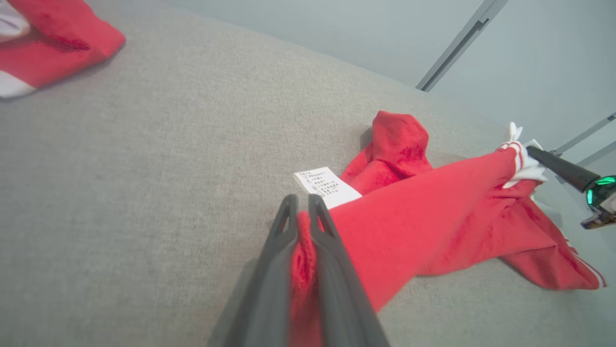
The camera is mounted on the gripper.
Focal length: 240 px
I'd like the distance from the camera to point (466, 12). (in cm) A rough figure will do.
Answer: The camera is 63 centimetres from point (466, 12).
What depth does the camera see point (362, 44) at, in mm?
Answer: It's 680 millimetres away.
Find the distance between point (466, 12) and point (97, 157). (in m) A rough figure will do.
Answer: Somewhere around 0.88 metres.
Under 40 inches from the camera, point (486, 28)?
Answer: yes
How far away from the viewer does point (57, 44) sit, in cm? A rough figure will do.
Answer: 17 centimetres or so.
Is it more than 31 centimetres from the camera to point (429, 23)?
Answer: yes
